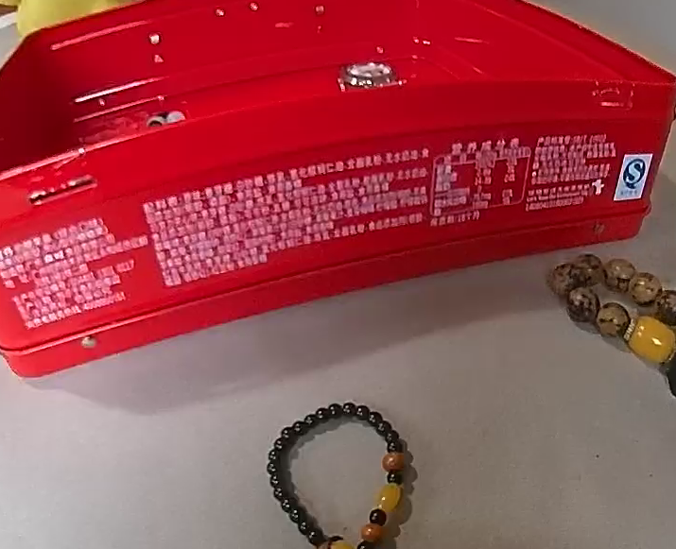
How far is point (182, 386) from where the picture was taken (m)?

That's 0.156 m.

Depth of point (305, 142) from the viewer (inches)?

It's roughly 5.9 in from the lens.

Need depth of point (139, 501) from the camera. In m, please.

It's 0.127 m away.

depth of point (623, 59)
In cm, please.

That's 20.4 cm.

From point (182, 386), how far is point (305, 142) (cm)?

~7.4 cm

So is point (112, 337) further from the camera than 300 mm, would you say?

No.

